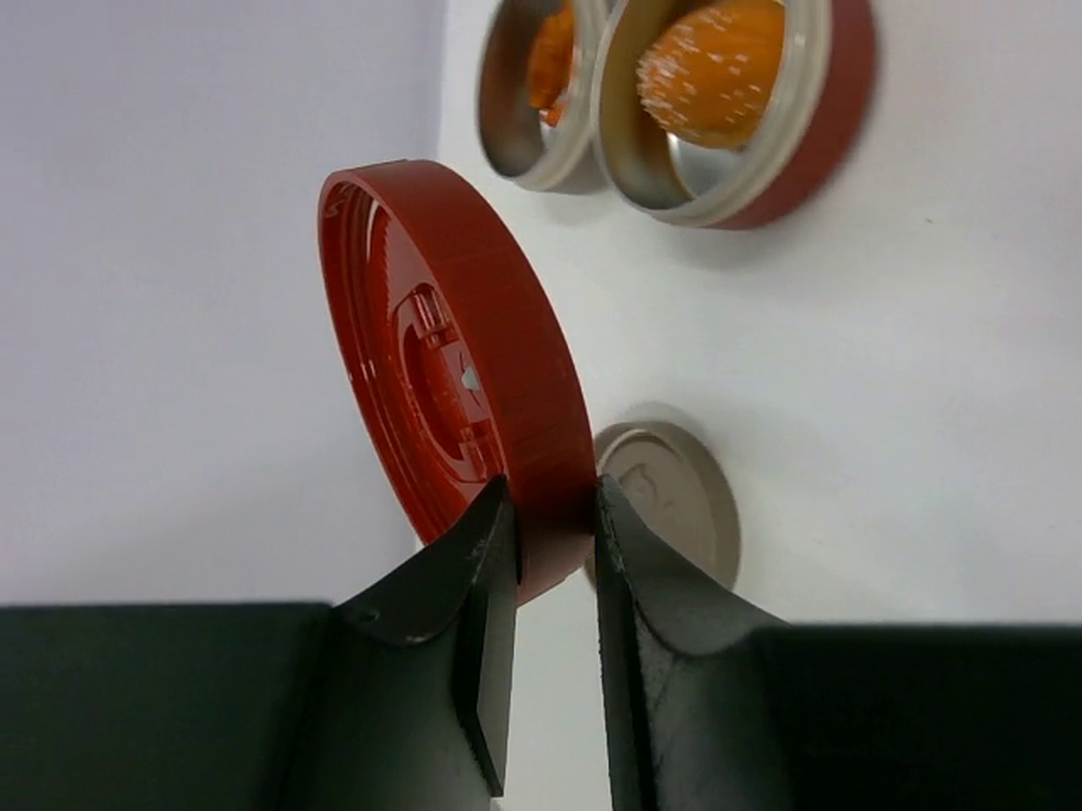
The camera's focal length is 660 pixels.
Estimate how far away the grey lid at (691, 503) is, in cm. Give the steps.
True size ≈ 9.7 cm
Edge pixels: (621, 424), (738, 557)
Apparent size = √((738 − 621)² + (557 − 424)²) = 177 px
Depth = focal length × true size ÷ apparent size = 660 × 9.7 ÷ 177 = 36.2 cm
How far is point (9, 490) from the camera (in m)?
0.484
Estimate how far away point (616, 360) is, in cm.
39.2
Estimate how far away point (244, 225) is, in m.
0.522
